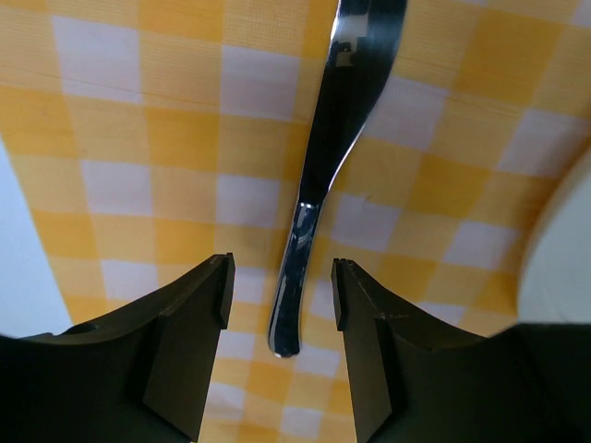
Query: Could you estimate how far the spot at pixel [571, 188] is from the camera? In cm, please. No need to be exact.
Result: Maybe 13 centimetres.
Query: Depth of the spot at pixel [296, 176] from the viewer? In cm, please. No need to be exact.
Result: Its depth is about 14 centimetres.
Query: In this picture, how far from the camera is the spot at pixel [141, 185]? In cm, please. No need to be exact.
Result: The depth is 15 centimetres.
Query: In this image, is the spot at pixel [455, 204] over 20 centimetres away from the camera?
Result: no
